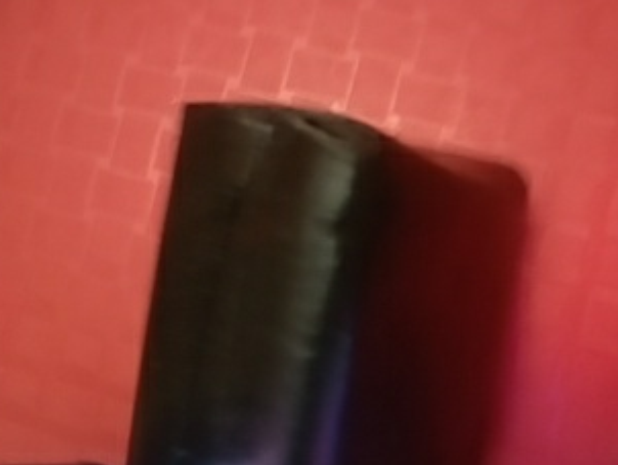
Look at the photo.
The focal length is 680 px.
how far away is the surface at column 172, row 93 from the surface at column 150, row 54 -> 0.6 cm
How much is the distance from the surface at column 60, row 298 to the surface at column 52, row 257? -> 0.6 cm
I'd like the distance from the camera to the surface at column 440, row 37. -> 9.2 cm
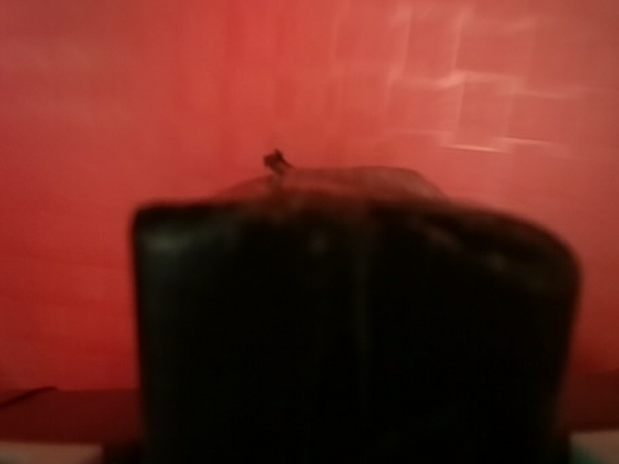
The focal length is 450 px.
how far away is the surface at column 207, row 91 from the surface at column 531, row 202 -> 6.3 cm
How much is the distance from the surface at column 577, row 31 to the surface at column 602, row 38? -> 0.5 cm
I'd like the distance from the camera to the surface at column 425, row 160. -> 8.2 cm
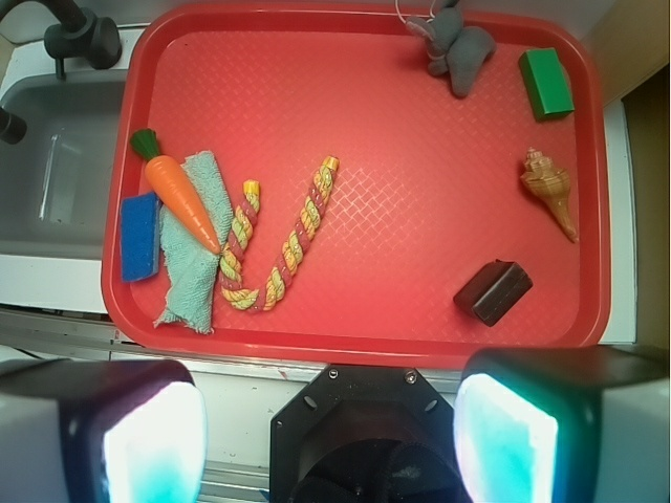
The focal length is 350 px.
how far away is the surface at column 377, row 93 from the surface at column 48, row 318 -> 35.7 cm
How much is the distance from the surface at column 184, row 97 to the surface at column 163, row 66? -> 4.0 cm
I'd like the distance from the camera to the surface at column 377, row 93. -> 29.7 cm
